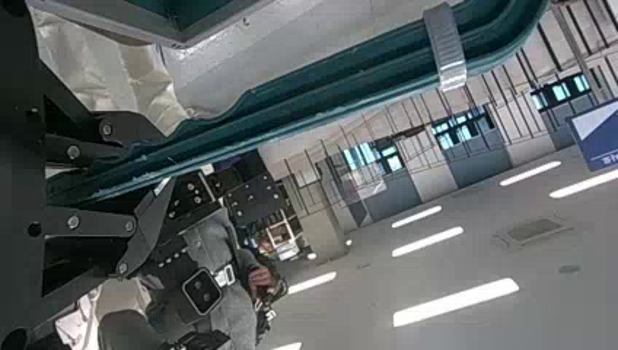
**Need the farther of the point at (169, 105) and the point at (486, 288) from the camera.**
The point at (486, 288).

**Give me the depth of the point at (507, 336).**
2.39 m.

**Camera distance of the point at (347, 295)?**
4.58 m.

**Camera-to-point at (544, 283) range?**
2.77 m.

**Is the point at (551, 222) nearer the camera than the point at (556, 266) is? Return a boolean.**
False

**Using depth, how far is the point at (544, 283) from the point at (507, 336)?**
0.74 m.

